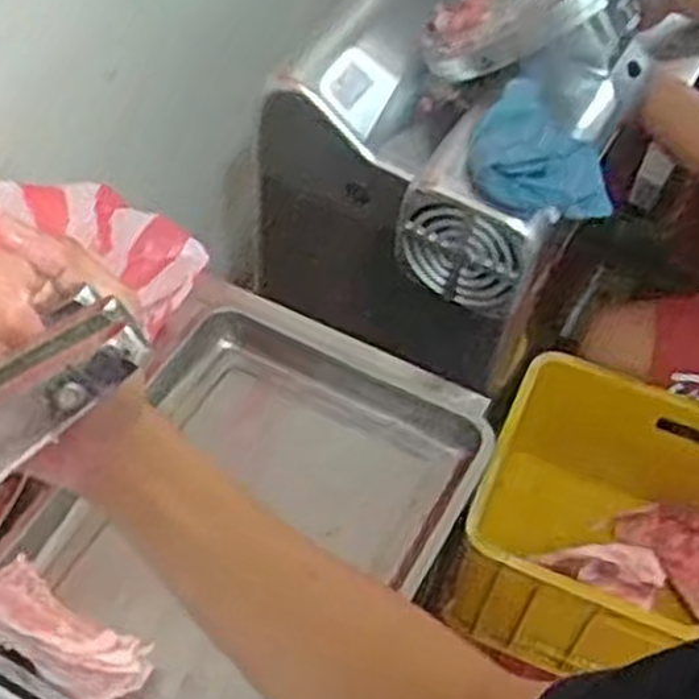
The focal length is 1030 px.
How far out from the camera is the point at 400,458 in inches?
40.68

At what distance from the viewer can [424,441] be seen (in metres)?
1.023

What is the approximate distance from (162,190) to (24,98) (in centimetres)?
26.4

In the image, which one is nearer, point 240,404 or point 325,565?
point 325,565

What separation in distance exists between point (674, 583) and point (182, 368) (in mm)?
782

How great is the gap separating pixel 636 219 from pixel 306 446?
39.02 inches

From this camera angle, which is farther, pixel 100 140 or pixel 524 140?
pixel 100 140

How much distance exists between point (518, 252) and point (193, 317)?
0.353 metres

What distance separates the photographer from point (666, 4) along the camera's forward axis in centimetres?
136.5

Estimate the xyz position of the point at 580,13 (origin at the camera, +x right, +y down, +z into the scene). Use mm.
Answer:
(234, -339, 1057)

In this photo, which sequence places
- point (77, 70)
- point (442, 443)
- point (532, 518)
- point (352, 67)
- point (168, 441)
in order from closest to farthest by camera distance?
point (168, 441) < point (442, 443) < point (352, 67) < point (77, 70) < point (532, 518)

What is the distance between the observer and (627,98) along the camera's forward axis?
1.172 metres

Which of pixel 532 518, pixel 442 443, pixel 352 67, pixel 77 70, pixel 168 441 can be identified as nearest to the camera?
pixel 168 441

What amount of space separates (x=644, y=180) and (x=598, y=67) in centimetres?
63.6

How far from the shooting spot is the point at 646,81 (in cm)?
121.8

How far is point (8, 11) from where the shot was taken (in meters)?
1.309

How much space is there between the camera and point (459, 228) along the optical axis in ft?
3.520

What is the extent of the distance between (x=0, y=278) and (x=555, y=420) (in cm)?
115.0

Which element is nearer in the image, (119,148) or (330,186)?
(330,186)

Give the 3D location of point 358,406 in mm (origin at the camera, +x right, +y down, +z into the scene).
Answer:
(9, 59, 1045)

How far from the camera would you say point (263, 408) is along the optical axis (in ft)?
3.496

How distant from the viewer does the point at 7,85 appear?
1396 mm

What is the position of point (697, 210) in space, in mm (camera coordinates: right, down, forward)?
(601, -240, 1800)
